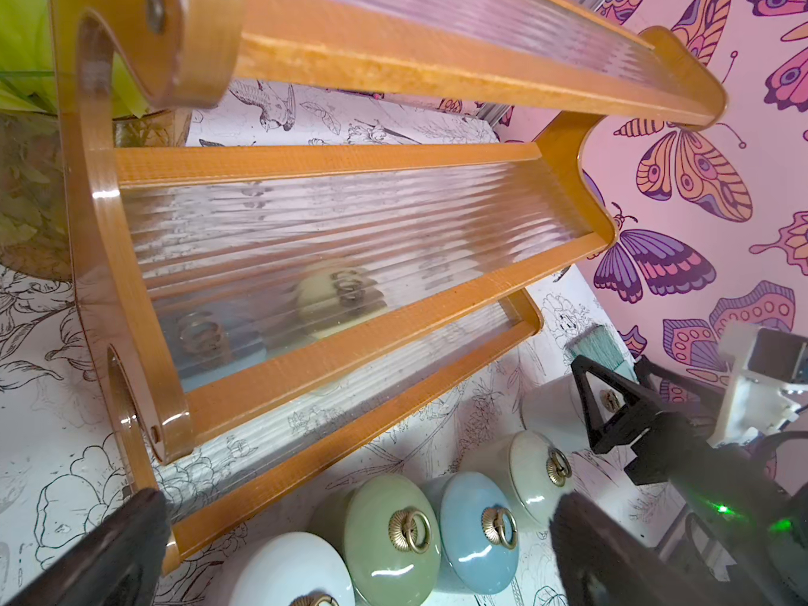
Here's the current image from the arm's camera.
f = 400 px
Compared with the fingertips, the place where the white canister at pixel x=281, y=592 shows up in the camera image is lower.
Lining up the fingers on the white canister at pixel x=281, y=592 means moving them 4.4 cm left and 14.6 cm down.
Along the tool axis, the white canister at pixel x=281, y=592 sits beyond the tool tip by 6.0 cm.
